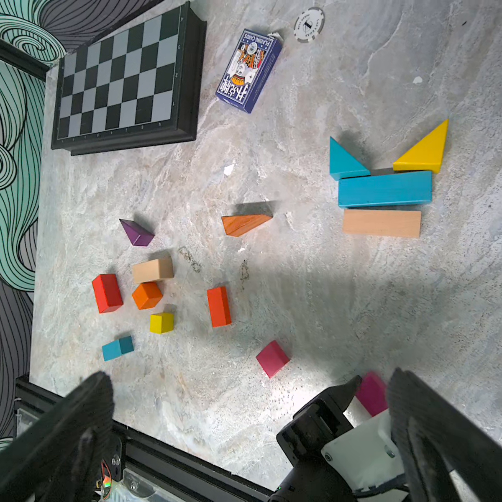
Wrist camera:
Q1. A robot must reject the incorrect claim about distance to the camera. Which does it reject: the beige cuboid at <381, 223> is nearer or the purple wedge at <137, 233> is nearer?
A1. the purple wedge is nearer

Q2. Suppose the beige cuboid at <381, 223> gets carried past the orange wedge at <244, 223> to its far side. Would it go right or left across the image?
A2. left

Q3. Listing the yellow wedge at <423, 153> and the poker chip at <309, 25> by position from left to right, someone accidentally reversed the order. Which ended up first, the yellow wedge at <423, 153> or the poker chip at <309, 25>?
A3. the yellow wedge

Q4. To drag the teal cuboid at <384, 189> away from the centre of the photo, which way should it be pulled, left or right?
A4. right

Q5. Stitching this image onto the right end of a panorama, would the purple wedge at <137, 233> sit nearer the stitch line than the far edge?
A5. yes

Q6. Imagine wiping the image blank with a sideways stroke beginning at the right border. Does the teal wedge at <344, 157> vanish ahead of the centre point?
A6. yes

